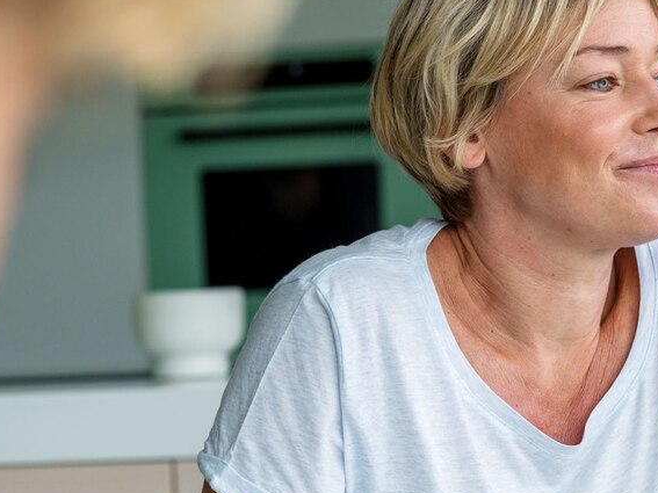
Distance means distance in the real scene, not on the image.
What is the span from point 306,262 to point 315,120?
207cm

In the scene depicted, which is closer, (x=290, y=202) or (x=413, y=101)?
(x=413, y=101)

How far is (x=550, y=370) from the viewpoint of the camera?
1.43 m

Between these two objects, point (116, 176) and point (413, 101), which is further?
point (116, 176)

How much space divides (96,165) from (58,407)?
3.65 ft

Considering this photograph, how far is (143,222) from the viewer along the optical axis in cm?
357

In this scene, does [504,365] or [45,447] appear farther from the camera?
[45,447]

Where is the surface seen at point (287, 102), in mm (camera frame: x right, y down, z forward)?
(-105, -362, 3503)

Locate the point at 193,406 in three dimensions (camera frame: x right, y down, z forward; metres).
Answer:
(-0.24, 0.29, 2.48)

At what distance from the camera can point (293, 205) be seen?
139 inches

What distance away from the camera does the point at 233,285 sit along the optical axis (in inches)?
140

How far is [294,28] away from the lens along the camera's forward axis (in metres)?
3.45

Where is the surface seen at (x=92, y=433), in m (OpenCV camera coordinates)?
(-0.43, 0.34, 2.53)

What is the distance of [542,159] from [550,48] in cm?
11

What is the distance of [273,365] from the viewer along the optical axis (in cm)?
134

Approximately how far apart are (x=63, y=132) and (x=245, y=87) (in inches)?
4.6

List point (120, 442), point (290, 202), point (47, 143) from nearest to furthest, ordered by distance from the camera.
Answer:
point (47, 143)
point (120, 442)
point (290, 202)

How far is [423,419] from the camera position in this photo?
4.36ft

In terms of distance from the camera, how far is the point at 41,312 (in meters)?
3.59

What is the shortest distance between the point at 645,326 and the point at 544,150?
208 mm

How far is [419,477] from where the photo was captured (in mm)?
1320

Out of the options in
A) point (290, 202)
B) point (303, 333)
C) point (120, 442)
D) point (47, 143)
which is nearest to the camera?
point (47, 143)

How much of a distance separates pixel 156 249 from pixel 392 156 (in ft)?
6.83
